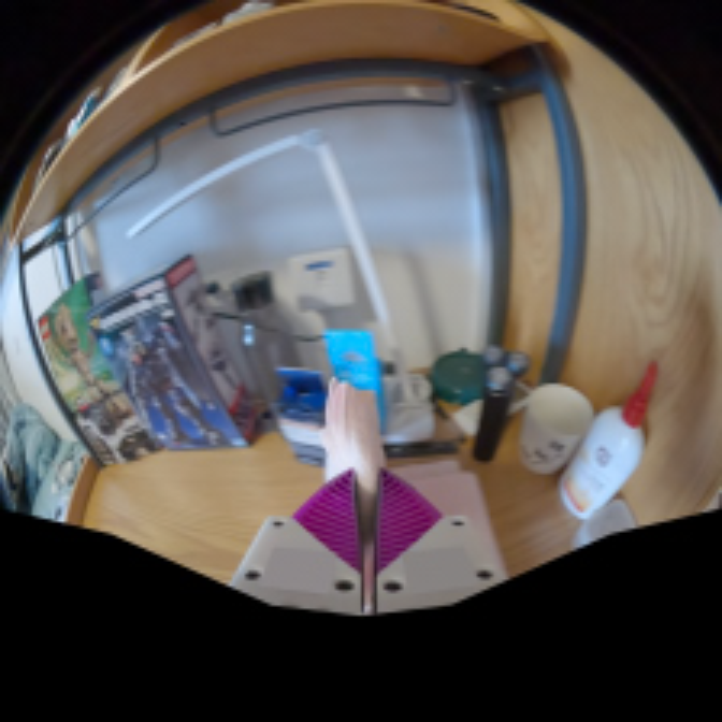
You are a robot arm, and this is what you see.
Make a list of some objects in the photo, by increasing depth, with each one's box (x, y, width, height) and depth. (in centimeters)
- black cylinder: [474, 367, 38, 94], 27.5 cm
- model kit box: [87, 258, 168, 190], 29.4 cm
- white paper cup: [519, 384, 74, 90], 30.8 cm
- white desk lamp: [126, 129, 309, 313], 40.9 cm
- green round container: [429, 348, 54, 58], 44.9 cm

